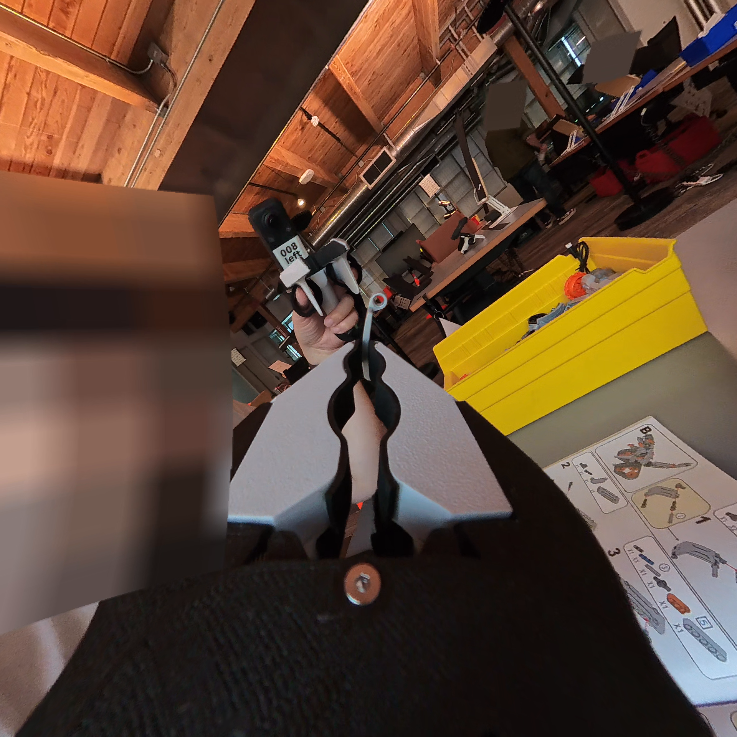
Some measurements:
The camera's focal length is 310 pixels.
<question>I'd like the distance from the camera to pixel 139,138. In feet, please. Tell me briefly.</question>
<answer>From where the picture was taken, pixel 139,138 is about 8.7 feet away.</answer>
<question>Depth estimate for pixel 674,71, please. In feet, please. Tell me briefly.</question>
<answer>Along the camera's viewing axis, pixel 674,71 is 6.6 feet out.</answer>
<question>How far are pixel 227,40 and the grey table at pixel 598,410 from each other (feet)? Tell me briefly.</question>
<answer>Pixel 227,40 and the grey table at pixel 598,410 are 10.9 feet apart.</answer>
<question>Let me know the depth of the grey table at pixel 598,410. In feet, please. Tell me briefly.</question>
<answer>The z-distance from the camera to the grey table at pixel 598,410 is 1.1 feet.</answer>
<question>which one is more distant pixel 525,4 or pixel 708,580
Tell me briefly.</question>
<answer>Of pixel 525,4 and pixel 708,580, the one farther from the camera is pixel 525,4.</answer>
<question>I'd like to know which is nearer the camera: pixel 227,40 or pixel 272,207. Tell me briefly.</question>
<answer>Looking at pixel 227,40 and pixel 272,207, what sits nearer the lens is pixel 272,207.</answer>
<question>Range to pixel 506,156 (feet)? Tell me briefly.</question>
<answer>The distance from the camera to pixel 506,156 is 12.3 feet.</answer>
